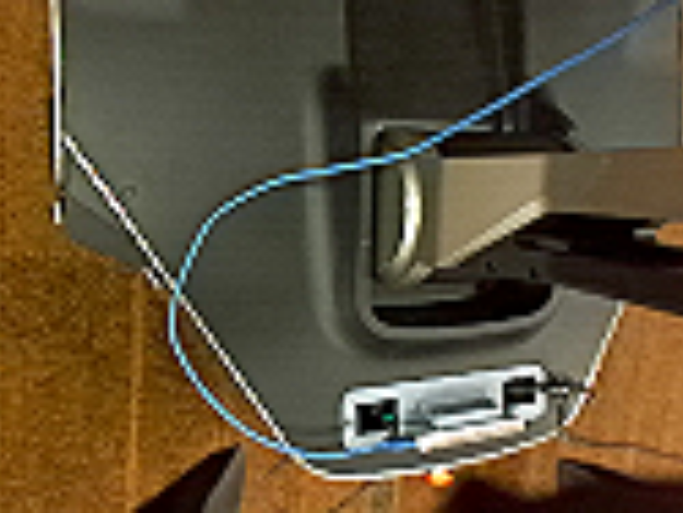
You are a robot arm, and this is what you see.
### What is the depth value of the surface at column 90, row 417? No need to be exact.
67 cm from the camera.

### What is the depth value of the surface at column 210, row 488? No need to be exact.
11 cm from the camera.

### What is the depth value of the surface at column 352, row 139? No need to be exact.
42 cm from the camera.

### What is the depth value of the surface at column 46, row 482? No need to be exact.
66 cm from the camera.

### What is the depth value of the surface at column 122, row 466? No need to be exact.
69 cm from the camera.

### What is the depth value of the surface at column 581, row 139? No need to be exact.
54 cm from the camera.

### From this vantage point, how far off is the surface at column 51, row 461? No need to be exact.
The surface at column 51, row 461 sits about 66 cm away.

